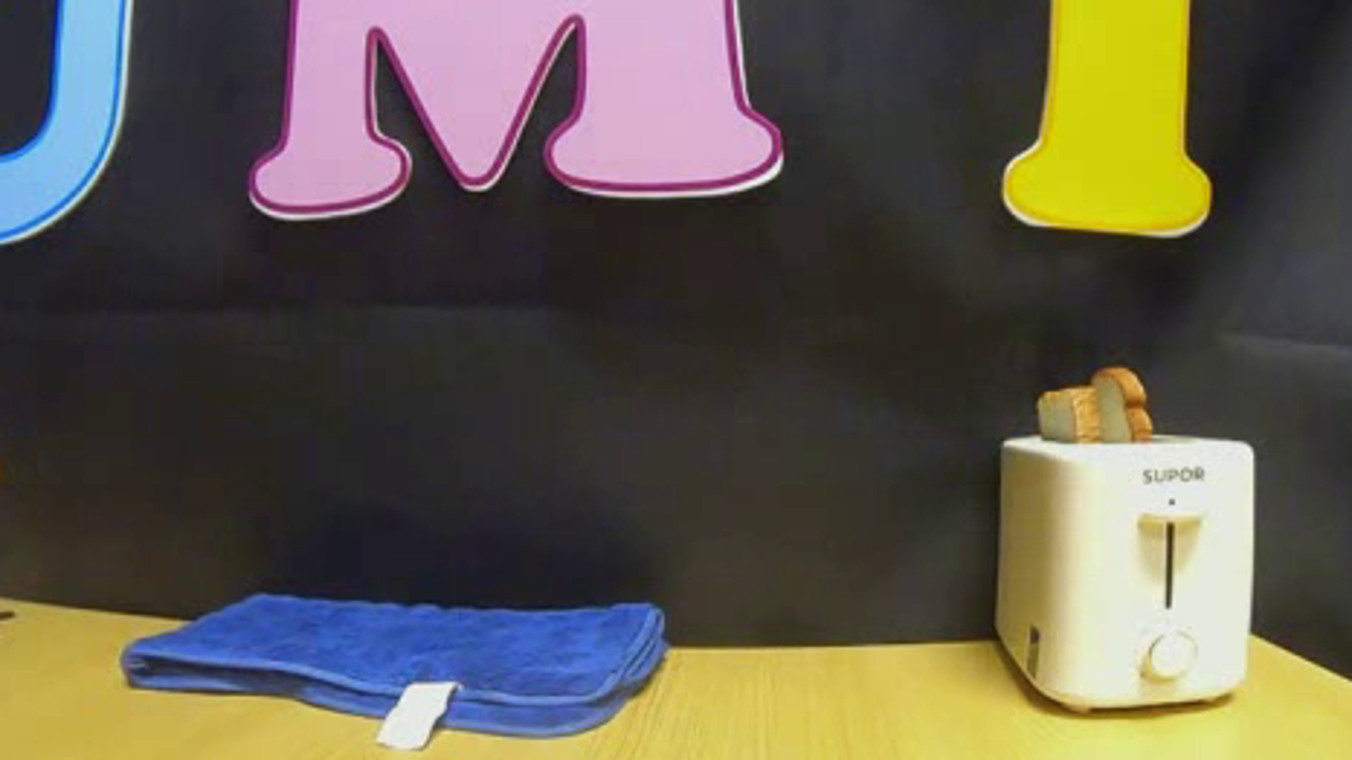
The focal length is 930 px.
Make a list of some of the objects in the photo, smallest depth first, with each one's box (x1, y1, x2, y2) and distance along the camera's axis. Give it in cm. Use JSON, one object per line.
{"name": "white toaster", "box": [995, 435, 1253, 711], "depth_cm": 46.7}
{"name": "blue towel", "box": [122, 595, 664, 737], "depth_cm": 56.0}

